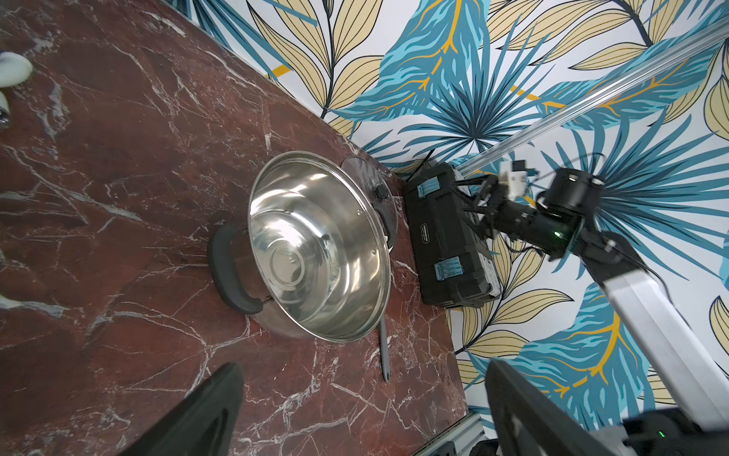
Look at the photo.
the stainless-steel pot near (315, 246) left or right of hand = Left.
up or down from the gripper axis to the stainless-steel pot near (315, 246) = Down.
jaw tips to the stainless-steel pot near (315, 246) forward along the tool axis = 35.6 centimeters.
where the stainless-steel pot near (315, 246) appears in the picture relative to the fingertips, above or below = Above.
